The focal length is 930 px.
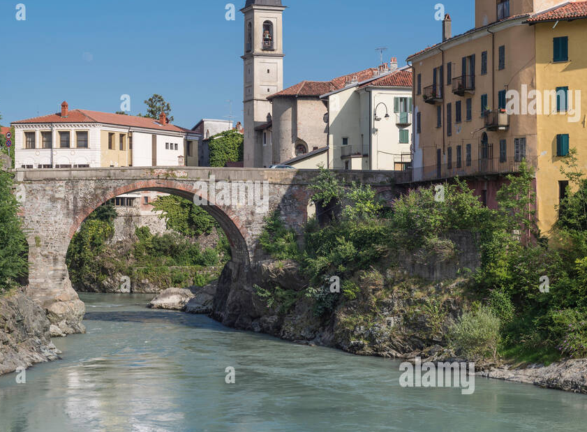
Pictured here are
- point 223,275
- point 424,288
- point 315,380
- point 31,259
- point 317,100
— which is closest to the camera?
point 315,380

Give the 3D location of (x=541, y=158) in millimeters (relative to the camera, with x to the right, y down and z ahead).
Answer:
(11021, -2547, 42429)

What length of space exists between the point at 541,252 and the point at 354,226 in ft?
33.9

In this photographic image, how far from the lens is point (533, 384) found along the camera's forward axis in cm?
3383

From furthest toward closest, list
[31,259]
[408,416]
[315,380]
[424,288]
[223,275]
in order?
[223,275] > [31,259] > [424,288] > [315,380] > [408,416]

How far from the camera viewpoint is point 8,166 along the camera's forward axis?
46.8 m

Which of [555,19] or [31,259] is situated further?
[31,259]

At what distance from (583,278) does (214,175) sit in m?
22.4

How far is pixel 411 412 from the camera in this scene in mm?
29386

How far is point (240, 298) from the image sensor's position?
5346 centimetres

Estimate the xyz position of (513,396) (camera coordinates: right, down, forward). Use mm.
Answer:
(7381, 6065, 31860)

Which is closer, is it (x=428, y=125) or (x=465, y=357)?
(x=465, y=357)

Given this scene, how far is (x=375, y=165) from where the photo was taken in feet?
205

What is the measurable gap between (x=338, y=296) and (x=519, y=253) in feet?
31.5

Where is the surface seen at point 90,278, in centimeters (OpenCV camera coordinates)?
(-1740, 533, 7889)

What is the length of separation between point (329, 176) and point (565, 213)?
1524 centimetres

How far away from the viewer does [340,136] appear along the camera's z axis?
214ft

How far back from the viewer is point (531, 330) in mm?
36555

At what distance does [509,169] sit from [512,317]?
28.3 ft

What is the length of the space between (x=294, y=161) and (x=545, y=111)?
28.5 meters

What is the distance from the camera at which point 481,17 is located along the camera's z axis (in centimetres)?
4668

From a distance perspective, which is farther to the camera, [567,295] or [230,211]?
[230,211]

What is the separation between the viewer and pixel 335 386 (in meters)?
33.6
